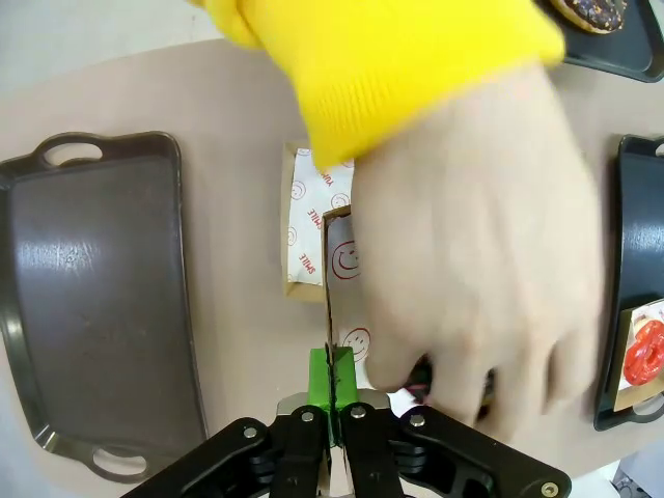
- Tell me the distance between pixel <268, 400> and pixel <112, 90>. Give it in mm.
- 381 mm
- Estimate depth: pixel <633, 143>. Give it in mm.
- 342 mm
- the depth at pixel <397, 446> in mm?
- 93 mm
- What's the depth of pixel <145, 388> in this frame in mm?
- 371 mm
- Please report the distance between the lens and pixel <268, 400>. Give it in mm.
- 378 mm
